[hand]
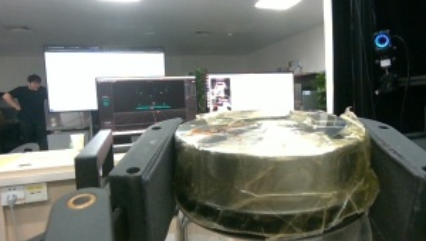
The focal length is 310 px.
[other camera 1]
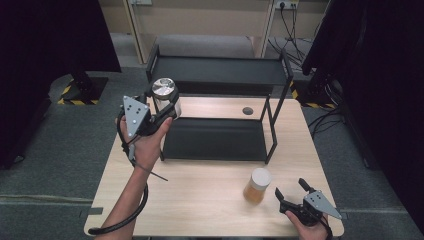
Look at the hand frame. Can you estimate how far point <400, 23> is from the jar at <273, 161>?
About 1.395 m
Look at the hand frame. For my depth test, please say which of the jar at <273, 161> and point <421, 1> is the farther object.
Point <421, 1>
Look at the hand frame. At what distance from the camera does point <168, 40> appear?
About 4.786 m
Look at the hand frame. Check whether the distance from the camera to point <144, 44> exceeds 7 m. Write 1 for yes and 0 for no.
0
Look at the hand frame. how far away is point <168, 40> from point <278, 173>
About 4.926 m
